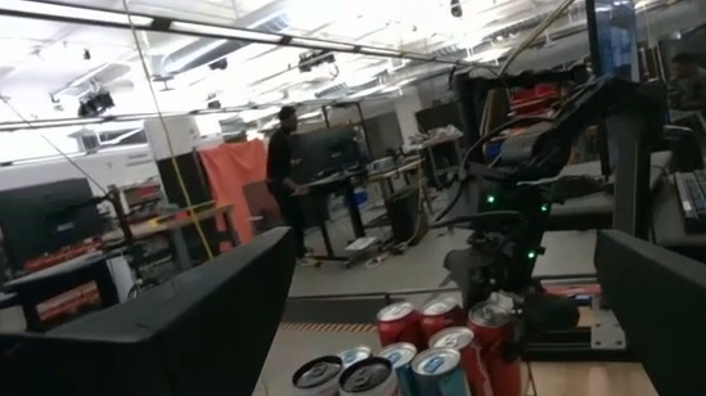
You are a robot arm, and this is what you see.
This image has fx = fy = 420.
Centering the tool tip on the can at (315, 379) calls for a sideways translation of 10.5 centimetres to the left.
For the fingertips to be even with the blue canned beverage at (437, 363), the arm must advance 23.9 centimetres.
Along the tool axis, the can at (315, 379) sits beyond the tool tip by 22.7 centimetres.
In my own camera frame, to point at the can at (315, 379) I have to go down.
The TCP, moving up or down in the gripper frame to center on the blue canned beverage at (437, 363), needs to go 27.5 centimetres down.
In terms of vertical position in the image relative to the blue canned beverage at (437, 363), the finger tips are further up.
